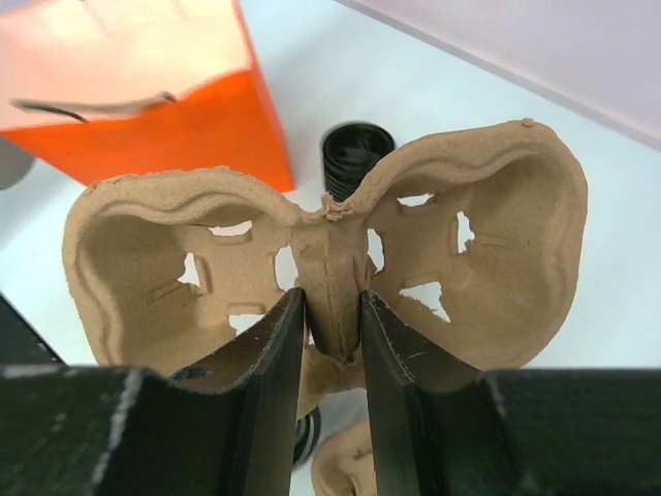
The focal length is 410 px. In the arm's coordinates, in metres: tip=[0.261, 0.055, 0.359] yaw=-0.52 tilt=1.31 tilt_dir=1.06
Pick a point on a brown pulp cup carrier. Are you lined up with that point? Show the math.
Brown pulp cup carrier: at (508, 175)
Going straight down, the gripper lands at: (331, 296)
Error right in the picture ~ 0.073 m
Error up in the picture ~ 0.048 m
Picture right, in the arm's axes = (cos(yaw), sin(yaw)) = (cos(-0.52), sin(-0.52)) = (0.868, -0.497)
Picture up, in the arm's axes = (-sin(yaw), cos(yaw)) = (0.497, 0.868)
Move = error right * picture right + error up * picture up = 0.073 * (0.868, -0.497) + 0.048 * (0.497, 0.868) = (0.087, 0.005) m
New position = tip + move = (0.261, 0.055) + (0.087, 0.005) = (0.348, 0.060) m
Distance to move = sqrt(0.087**2 + 0.005**2) = 0.087 m
Lined up (within 0.02 m)? 0.087 >= 0.02, so no
